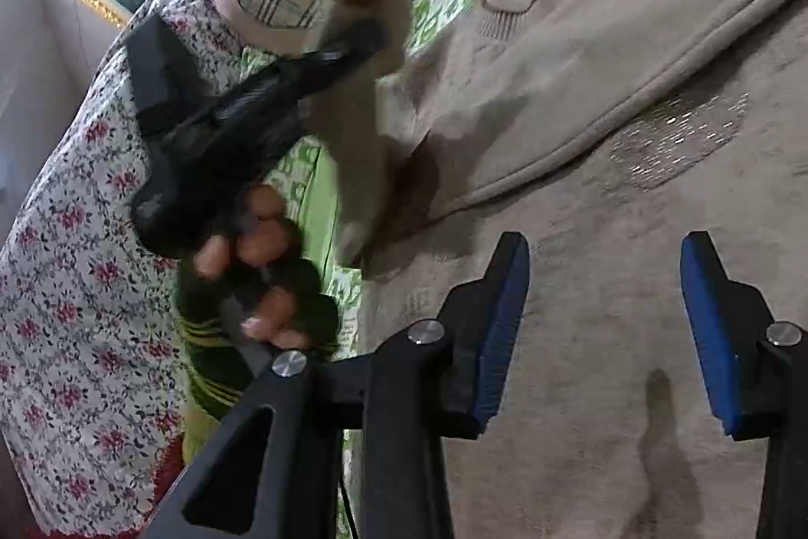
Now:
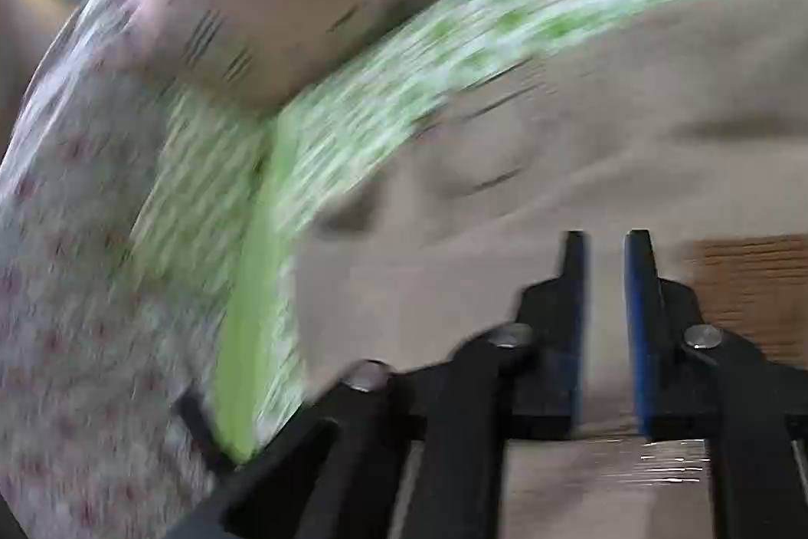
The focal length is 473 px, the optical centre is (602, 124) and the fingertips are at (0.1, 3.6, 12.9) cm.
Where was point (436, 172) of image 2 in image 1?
[494, 11]
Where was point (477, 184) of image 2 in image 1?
[529, 3]
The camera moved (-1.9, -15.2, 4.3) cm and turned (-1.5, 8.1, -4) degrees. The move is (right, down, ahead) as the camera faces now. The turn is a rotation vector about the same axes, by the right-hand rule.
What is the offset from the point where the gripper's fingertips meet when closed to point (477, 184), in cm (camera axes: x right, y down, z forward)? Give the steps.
Same point in image 1: (529, 3)
Lens distortion: small
Without the rotation = (529, 3) rotated by (1.5, -8.1, 4) degrees = (467, -22)
Shift in y = -22 − 184 = -206 px
Pixels from centre = -22 − 124 = -146 px
Depth = (focal length × move down − pixels from centre × move ahead) ÷ shift = (473 × (-15.2) − (-146) × 4.3) ÷ (-206) = (-7189.6 − (-627.8)) ÷ (-206) = -6561.8 ÷ (-206) = 31.9 cm
Right of the camera ≈ -8.7 cm
Down from the camera ≈ 4.1 cm
From the fingertips = (right, down, depth) − fingertips = (-8.7, 4.1, 31.9) − (0.1, 3.6, 12.9) = (-8.8, 0.5, 19.0) cm
Between the fingers? no
